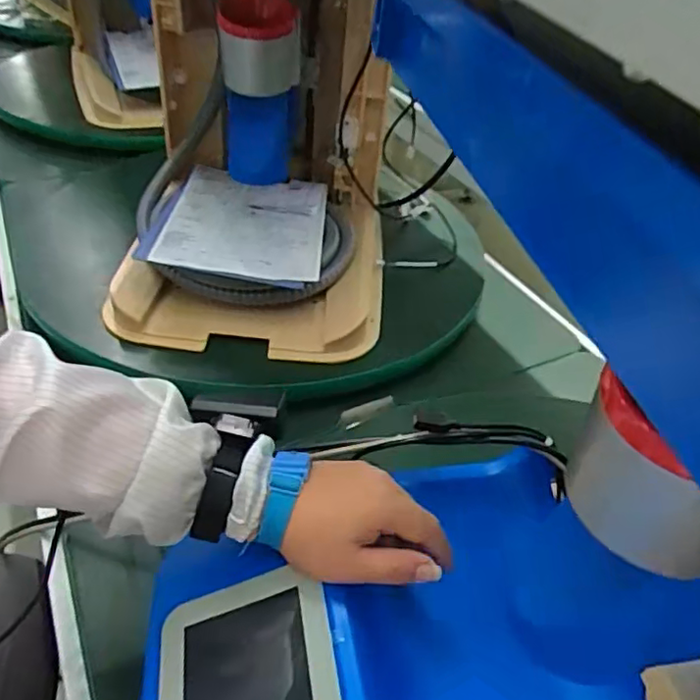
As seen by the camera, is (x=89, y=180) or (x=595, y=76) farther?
(x=89, y=180)

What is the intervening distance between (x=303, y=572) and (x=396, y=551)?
68 millimetres

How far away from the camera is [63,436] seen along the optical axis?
0.37 metres

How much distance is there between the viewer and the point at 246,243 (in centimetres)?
79.6

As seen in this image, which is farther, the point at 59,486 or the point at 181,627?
the point at 181,627

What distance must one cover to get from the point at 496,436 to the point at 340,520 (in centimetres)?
17.6

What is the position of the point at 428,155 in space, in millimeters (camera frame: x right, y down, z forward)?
(127, -312, 971)

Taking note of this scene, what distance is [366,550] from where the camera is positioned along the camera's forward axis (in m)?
0.41

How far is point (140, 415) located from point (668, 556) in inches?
12.59

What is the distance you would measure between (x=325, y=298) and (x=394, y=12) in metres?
0.58

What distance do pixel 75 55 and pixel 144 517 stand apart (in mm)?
1303

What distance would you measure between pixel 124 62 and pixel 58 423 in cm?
109.9

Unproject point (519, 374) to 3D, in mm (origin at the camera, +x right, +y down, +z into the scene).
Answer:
(238, 34, 853)

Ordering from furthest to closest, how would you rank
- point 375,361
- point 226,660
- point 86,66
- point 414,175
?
point 86,66, point 414,175, point 375,361, point 226,660

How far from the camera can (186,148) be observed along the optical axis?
35.78 inches

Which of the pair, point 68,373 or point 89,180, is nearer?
point 68,373

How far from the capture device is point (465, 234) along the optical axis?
3.307 feet

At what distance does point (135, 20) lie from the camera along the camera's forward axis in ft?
4.20

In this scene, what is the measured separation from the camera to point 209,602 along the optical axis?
442 mm

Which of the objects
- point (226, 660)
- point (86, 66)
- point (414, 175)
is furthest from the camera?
point (86, 66)

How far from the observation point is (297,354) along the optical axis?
2.475 ft

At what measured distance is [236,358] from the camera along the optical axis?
748mm

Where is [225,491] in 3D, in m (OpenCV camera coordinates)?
(-0.085, 0.097, 0.415)
